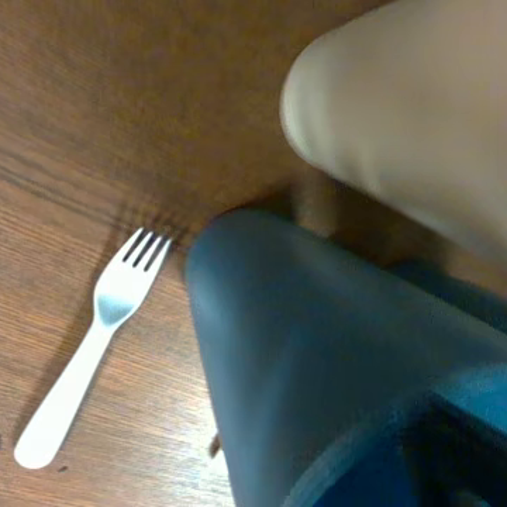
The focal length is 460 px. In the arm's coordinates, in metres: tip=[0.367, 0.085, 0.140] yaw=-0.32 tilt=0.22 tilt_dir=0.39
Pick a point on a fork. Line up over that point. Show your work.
Fork: pixel (133, 268)
Spot straight below the gripper: (150, 231)
Gap right in the picture: about -0.010 m
Gap up in the picture: about -0.019 m
Picture right, in the arm's axes = (cos(yaw), sin(yaw)) = (cos(-0.32), sin(-0.32)) = (0.949, -0.315)
Picture up, in the arm's axes = (-sin(yaw), cos(yaw)) = (0.315, 0.949)
Move = gap right * picture right + gap up * picture up = -0.010 * (0.949, -0.315) + (-0.019) * (0.315, 0.949) = (-0.015, -0.015) m
New position = tip + move = (0.367, 0.085) + (-0.015, -0.015) = (0.352, 0.070) m
Distance to move = sqrt((-0.015)^2 + (-0.015)^2) = 0.021 m
Lined up before the move (within 0.02 m)? 0.021 >= 0.02, so no
